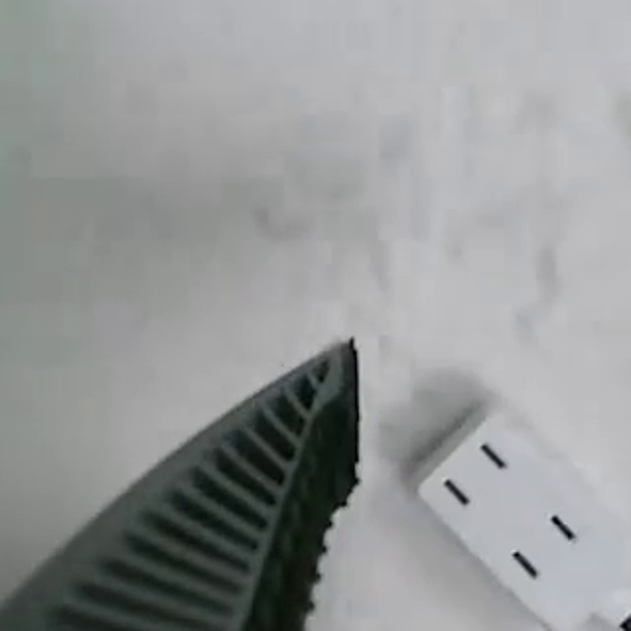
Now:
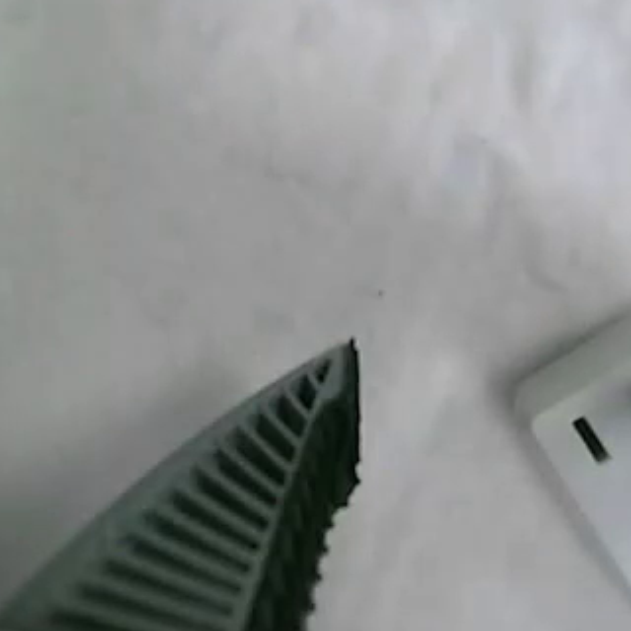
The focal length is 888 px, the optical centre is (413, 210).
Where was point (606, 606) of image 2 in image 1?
[492, 603]
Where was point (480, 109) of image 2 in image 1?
[343, 288]
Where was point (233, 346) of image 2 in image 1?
hidden
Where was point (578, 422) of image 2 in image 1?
[447, 483]
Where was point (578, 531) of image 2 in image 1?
[464, 556]
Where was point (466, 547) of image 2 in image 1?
[394, 584]
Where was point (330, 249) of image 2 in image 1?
hidden
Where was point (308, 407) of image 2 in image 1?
on the gripper
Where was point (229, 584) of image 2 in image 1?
on the gripper
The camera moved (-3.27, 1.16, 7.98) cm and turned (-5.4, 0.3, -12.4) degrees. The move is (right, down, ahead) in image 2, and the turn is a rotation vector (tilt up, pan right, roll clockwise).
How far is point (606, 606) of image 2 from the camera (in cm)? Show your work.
Match in image 1: (492, 603)
Lens distortion: small
Without the rotation = (492, 603) rotated by (5.4, -0.3, 12.4) degrees = (410, 514)
Shift in x = 410 - 606 = -196 px
Pixels from centre = 410 - 413 = -3 px
Depth = (focal length * move right - pixels from centre * move ahead) / shift = (888 * (-3.27) - (-3) * 7.98) / (-196) = (-2903.76 - (-23.94)) / (-196) = -2879.82 / (-196) = 14.7 cm
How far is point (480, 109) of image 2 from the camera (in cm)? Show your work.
Match in image 1: (343, 288)
Lens distortion: small
Without the rotation = (343, 288) rotated by (5.4, -0.3, 12.4) degrees = (332, 187)
Shift in x = 332 - 480 = -148 px
Pixels from centre = 332 - 413 = -81 px
Depth = (focal length * move right - pixels from centre * move ahead) / shift = (888 * (-3.27) - (-81) * 7.98) / (-148) = (-2903.76 - (-646.38)) / (-148) = -2257.38 / (-148) = 15.3 cm
